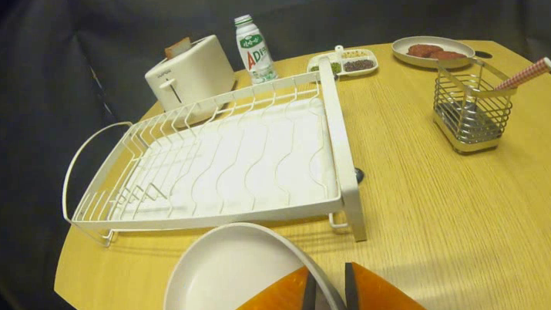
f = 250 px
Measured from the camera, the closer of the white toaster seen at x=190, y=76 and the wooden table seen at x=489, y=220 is the wooden table.
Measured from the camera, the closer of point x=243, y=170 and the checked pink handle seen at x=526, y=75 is the checked pink handle seen at x=526, y=75.
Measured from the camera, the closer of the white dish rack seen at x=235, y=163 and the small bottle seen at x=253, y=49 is the white dish rack.
